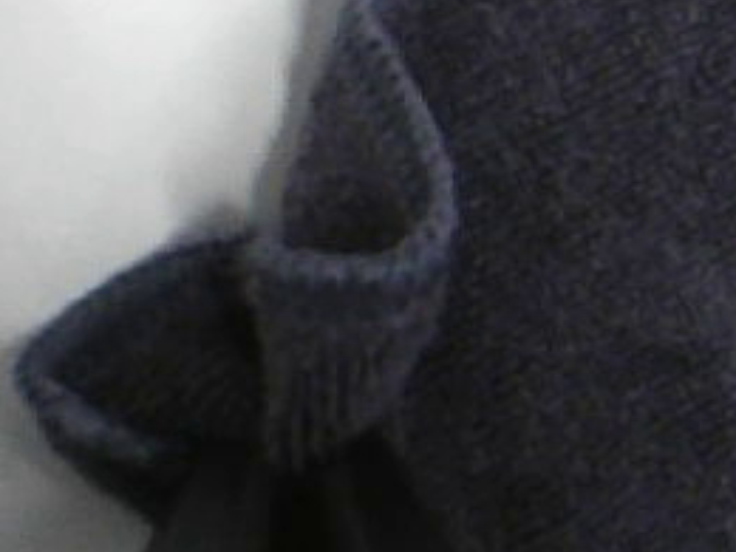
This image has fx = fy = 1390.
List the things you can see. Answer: Dark knitted fabric with ribbed, open ends, a pale surface, black shapes at the bottom edge
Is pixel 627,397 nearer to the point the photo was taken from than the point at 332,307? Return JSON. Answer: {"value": false}
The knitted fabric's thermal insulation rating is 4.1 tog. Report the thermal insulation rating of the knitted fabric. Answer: The knitted fabric's thermal insulation rating is 4.1 tog.
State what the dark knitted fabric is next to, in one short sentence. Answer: The dark knitted fabric is next to a plain, pale area on the left.
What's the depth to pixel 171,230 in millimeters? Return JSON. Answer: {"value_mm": 130}
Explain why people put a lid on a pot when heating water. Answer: A lid keeps heat and steam in, so the water boils faster.
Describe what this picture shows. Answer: A blurry close-up shows dark, bluish-grey knitted fabric with two open, folded ends beside a pale area, with black shapes at the bottom edge.
